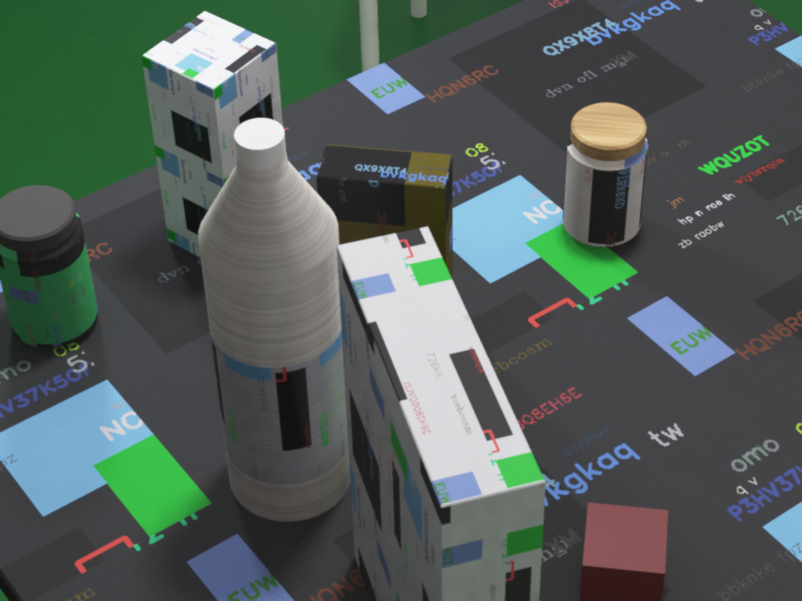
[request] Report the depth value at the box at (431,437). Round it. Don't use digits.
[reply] Ninety-five centimetres
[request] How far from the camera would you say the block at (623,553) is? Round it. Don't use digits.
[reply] One hundred nineteen centimetres
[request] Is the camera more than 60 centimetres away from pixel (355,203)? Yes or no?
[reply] Yes
